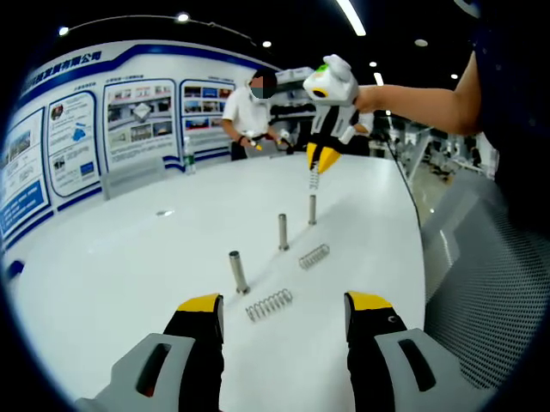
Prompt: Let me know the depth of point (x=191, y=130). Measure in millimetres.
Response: 2001 millimetres

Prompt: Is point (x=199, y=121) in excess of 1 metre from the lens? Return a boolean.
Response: true

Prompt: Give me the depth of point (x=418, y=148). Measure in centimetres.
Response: 94.6 centimetres

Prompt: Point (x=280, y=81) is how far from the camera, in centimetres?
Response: 228.1 centimetres

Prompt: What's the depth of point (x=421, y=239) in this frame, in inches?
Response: 11.6 inches

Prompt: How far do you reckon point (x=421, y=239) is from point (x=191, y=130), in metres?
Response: 2.491 metres

